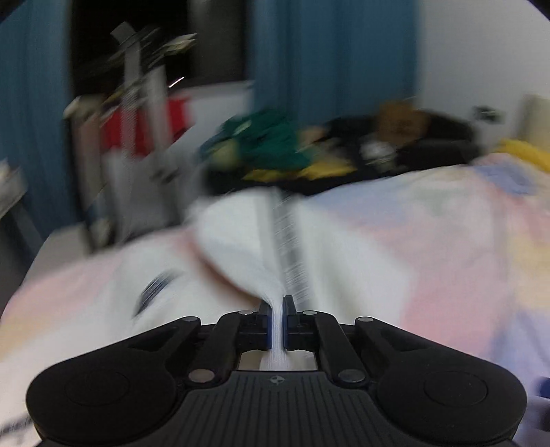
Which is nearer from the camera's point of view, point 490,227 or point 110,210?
point 490,227

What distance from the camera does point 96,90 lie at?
3.973 ft

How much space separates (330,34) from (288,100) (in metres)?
0.571

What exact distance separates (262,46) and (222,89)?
36.1 cm

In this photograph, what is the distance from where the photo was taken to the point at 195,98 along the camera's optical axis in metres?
1.291

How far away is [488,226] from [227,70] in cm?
161.9

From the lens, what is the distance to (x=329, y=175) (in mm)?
1089

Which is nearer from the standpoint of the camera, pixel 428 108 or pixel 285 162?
pixel 285 162

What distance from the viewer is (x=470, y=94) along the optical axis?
118.0 cm

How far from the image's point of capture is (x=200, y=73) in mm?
1324

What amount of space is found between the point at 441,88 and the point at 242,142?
1.603 metres

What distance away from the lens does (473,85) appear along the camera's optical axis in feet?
3.680

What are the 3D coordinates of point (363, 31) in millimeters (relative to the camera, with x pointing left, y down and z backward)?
(-594, -1453, -1291)

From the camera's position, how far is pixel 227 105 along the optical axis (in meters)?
1.383

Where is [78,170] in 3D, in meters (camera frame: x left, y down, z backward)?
(0.623, -0.212, -0.600)

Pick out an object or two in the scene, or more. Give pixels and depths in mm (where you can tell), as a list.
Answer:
- white garment [275, 272]
- pastel bedspread [447, 248]: 387 mm

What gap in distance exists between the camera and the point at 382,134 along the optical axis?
5.034ft

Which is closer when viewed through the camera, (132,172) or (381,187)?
(381,187)
